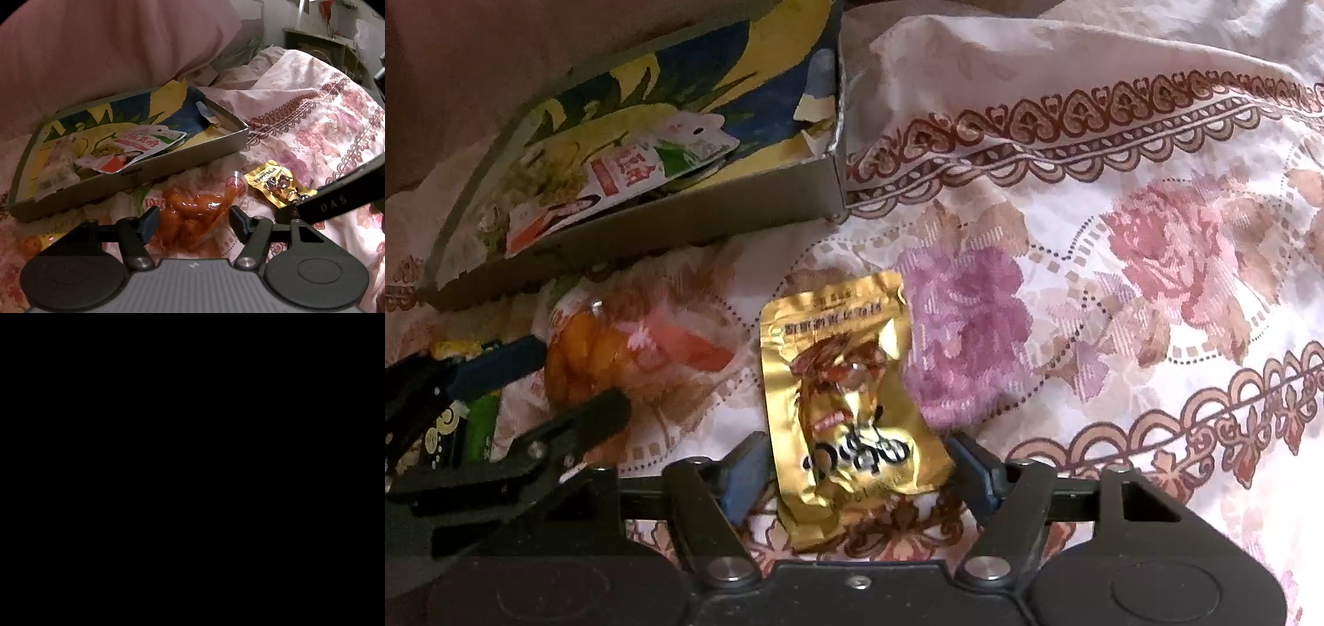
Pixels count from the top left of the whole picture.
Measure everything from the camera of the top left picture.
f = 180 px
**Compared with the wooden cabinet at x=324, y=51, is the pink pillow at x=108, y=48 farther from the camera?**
No

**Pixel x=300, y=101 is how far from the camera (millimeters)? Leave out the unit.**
358

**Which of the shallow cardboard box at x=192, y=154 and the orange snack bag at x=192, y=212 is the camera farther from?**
shallow cardboard box

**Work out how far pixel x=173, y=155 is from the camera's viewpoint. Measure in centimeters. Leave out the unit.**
20.5

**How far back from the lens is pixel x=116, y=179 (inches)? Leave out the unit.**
7.2

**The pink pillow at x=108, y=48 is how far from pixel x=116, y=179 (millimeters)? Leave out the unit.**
412

